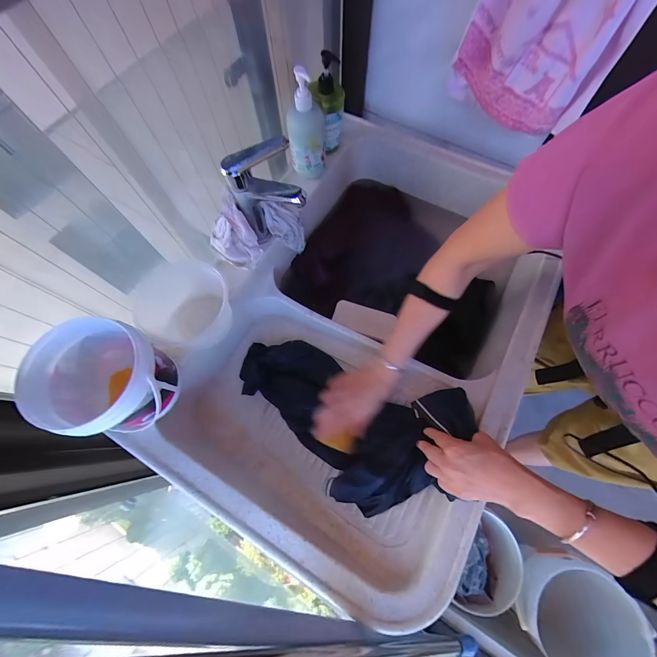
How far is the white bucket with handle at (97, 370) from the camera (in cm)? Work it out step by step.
Edge pixels: (15, 378), (178, 378)
Physical size ≈ 23.7 cm
Size in pixels = 178 − 15 = 163 px
Focal length ≈ 290 px
Distance = focal length × physical size / size in pixels = 290 × 23.7 / 163 = 42.2 cm
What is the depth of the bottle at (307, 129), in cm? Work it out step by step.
Edge pixels: (301, 65), (309, 178)
Physical size ≈ 22.0 cm
Size in pixels = √((309 − 301)² + (178 − 65)²) = 113 px
Distance = focal length × physical size / size in pixels = 290 × 22.0 / 113 = 56.5 cm
